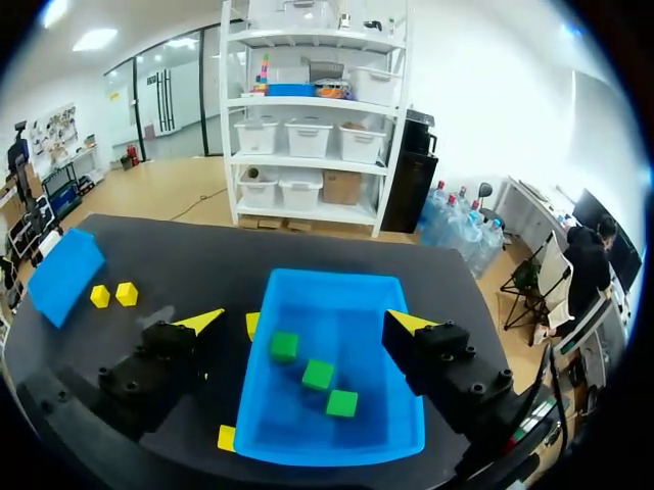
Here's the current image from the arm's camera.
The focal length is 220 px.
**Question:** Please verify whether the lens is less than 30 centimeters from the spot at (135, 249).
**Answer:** No

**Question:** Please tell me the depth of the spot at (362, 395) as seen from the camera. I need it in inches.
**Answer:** About 8.0 inches

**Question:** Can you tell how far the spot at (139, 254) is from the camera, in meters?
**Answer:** About 0.360 meters

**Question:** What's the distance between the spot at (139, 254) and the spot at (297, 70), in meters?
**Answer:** About 1.670 meters

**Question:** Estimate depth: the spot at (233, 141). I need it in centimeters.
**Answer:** About 282.2 centimeters

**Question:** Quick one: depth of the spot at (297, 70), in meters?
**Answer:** About 1.314 meters

